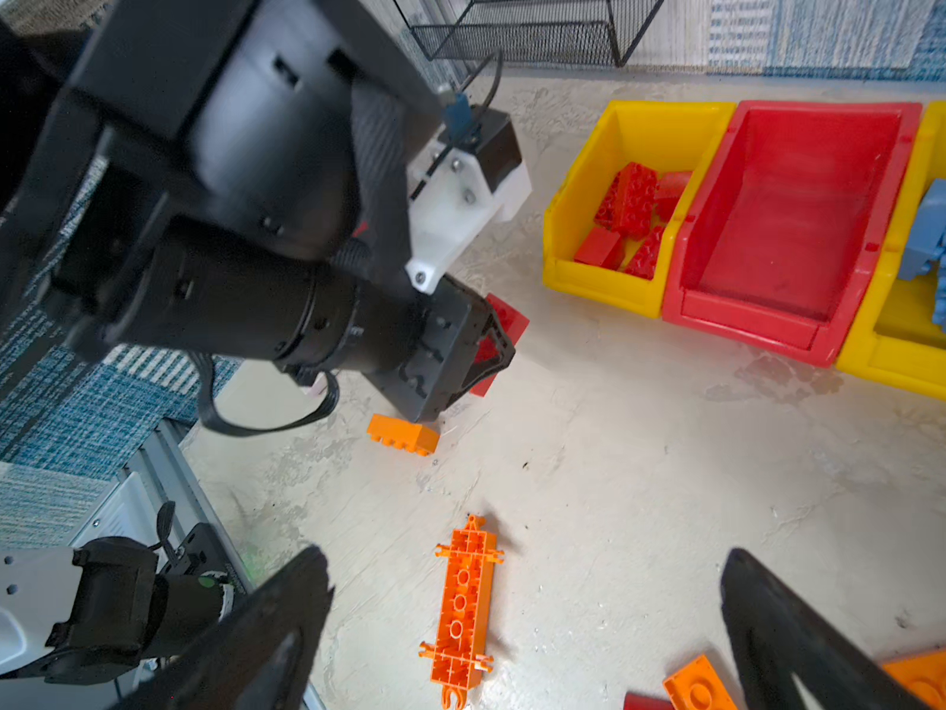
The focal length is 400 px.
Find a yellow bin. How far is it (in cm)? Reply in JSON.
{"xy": [659, 135], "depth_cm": 39.4}
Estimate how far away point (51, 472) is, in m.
0.526
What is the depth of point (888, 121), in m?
0.290
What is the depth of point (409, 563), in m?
0.357
